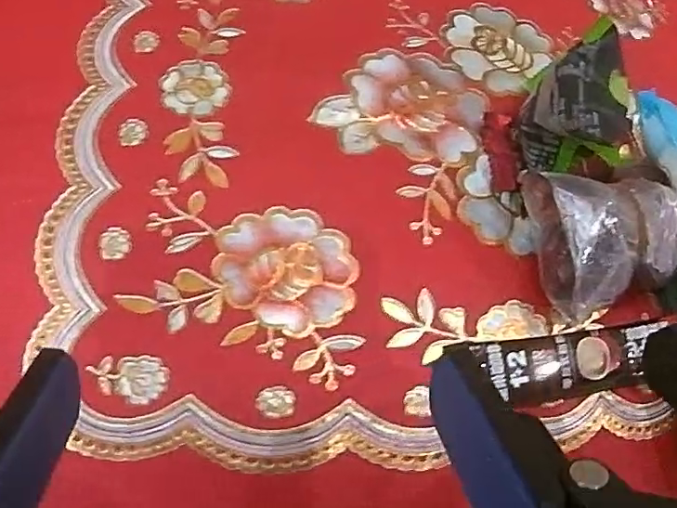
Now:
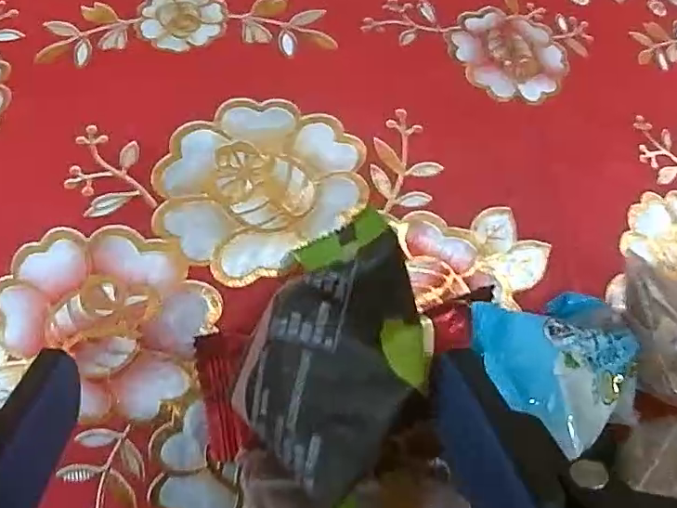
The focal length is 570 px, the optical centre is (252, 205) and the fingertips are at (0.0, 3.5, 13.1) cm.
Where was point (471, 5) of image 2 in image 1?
out of view
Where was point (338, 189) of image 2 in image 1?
[541, 59]
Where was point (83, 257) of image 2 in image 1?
[406, 66]
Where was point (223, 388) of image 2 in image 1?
[497, 148]
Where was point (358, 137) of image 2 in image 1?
[548, 36]
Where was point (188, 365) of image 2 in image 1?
[475, 134]
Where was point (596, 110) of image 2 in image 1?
[673, 52]
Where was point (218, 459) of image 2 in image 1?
[498, 190]
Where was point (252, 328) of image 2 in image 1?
[512, 114]
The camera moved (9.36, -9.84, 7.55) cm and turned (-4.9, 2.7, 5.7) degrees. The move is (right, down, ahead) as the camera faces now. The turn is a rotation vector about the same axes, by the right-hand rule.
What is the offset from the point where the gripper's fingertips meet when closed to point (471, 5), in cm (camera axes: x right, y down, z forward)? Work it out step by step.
Same point in image 1: out of view, so can't triangulate
Depth by eye ≈ 19.2 cm
Right of the camera ≈ 8.1 cm
Down from the camera ≈ -7.5 cm
From the fingertips = (right, down, depth) − fingertips = (8.1, -7.5, 19.2) − (0.0, 3.5, 13.1) = (8.1, -11.0, 6.1) cm
Would closing now pinch that exact spot? no
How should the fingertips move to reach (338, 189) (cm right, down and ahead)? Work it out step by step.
Same point in image 1: (541, 59)
Lens distortion: too large to triangulate
Depth by eye ≈ 16.4 cm
Right of the camera = (x − centre x) × depth ÷ focal length = (338 − 252) × 16.4 ÷ 570 = 2.5 cm
Down from the camera = (y − centre y) × depth ÷ focal length = (189 − 205) × 16.4 ÷ 570 = -0.5 cm
From the fingertips = (right, down, depth) − fingertips = (2.5, -0.5, 16.4) − (0.0, 3.5, 13.1) = (2.5, -4.0, 3.3) cm
Would closing now pinch that exact spot? no
